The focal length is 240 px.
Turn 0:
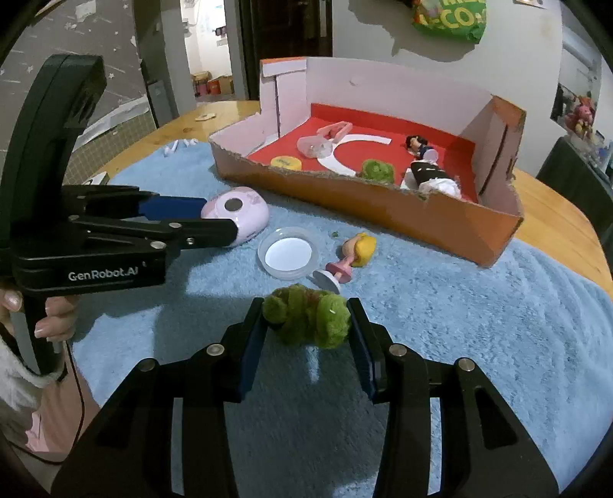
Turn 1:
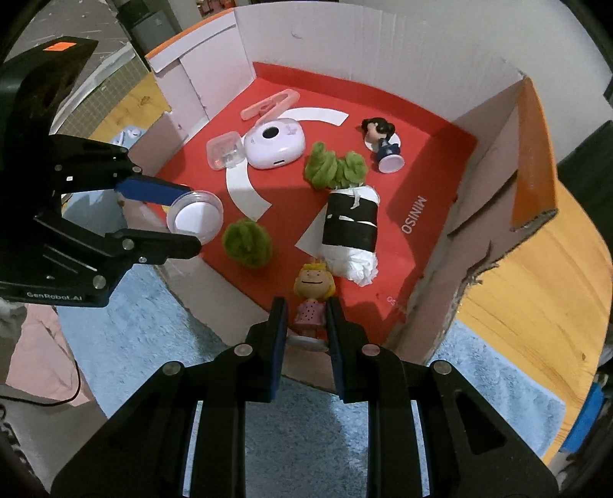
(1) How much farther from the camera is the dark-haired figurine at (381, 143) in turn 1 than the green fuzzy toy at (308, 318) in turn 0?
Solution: 0.059 meters
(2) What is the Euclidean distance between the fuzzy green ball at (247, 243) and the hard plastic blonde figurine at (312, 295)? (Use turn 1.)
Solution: 0.050 meters
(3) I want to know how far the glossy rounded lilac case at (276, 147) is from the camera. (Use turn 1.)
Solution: 0.173 meters
